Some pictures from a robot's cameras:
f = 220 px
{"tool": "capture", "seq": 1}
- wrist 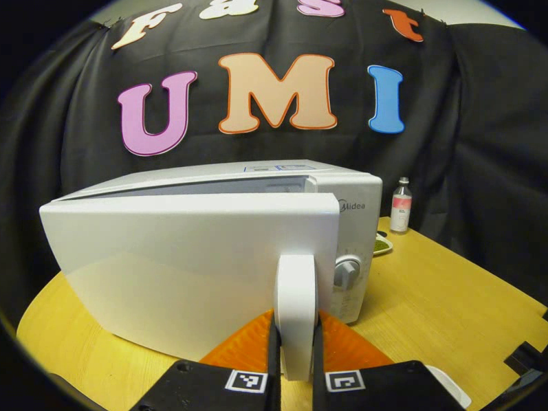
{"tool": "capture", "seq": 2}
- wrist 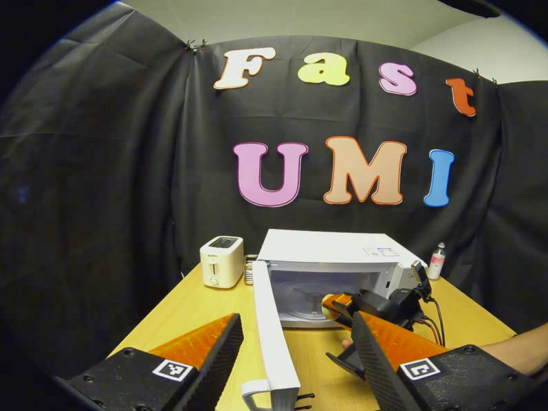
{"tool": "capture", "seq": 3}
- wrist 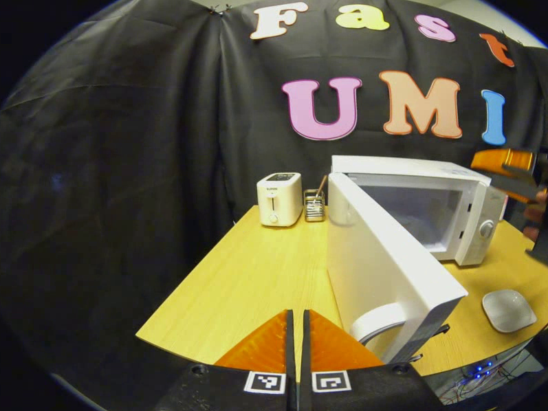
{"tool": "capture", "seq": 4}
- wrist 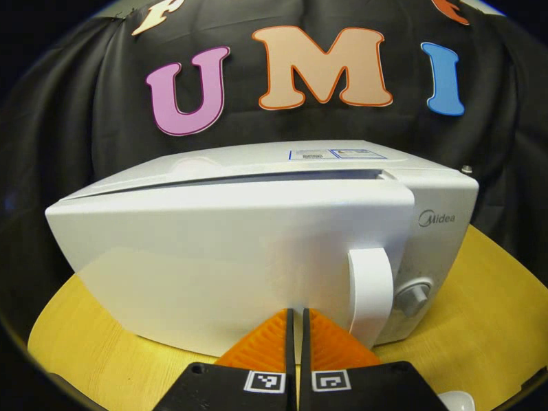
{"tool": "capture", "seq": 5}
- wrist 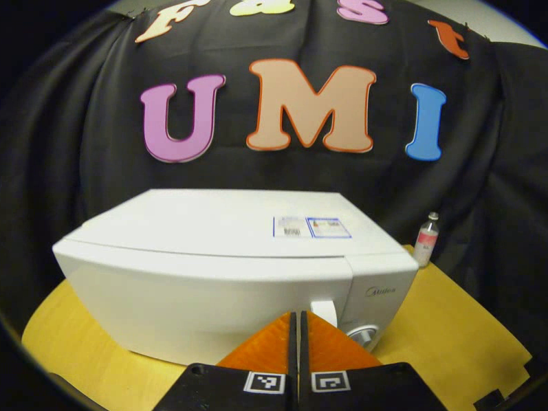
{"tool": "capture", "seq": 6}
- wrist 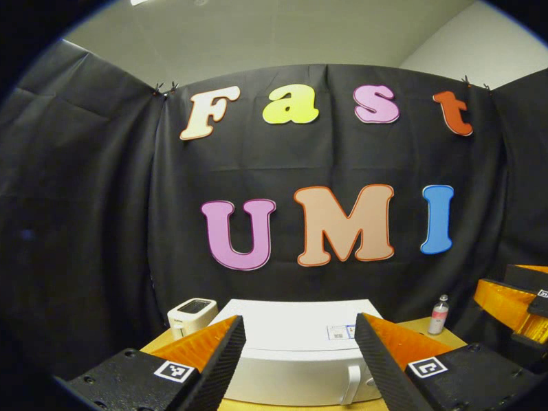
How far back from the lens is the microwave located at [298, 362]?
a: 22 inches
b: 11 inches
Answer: b
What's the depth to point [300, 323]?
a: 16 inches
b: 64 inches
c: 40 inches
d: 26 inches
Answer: a
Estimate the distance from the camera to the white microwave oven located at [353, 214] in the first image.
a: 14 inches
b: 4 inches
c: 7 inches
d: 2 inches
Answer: c
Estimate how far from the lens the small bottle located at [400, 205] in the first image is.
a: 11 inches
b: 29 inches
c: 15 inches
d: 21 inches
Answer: d
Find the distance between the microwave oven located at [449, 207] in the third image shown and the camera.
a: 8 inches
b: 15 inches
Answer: b
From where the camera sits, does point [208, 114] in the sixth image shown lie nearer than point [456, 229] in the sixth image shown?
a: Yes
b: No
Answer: b
